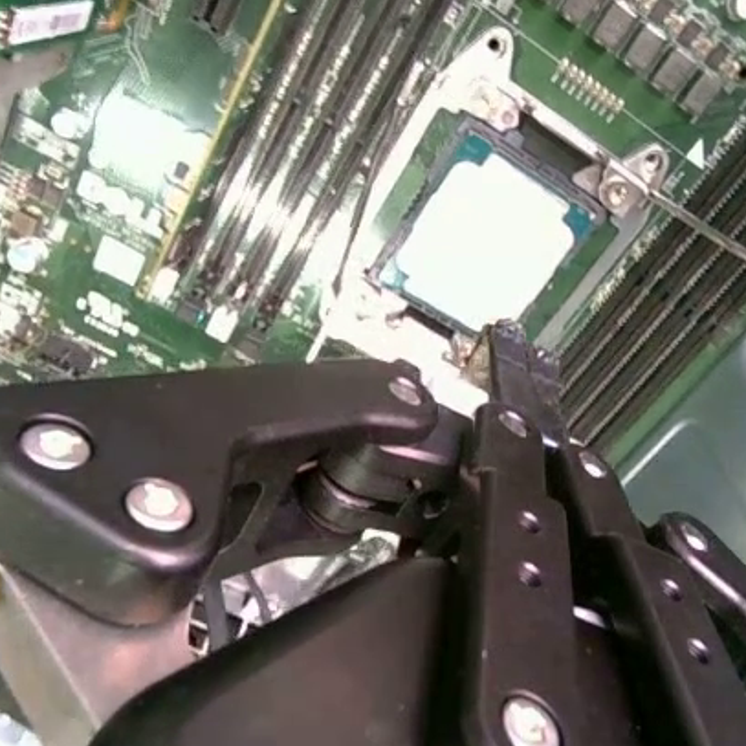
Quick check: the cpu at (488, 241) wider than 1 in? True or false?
true
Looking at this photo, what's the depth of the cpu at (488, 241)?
The depth is 8.6 in.
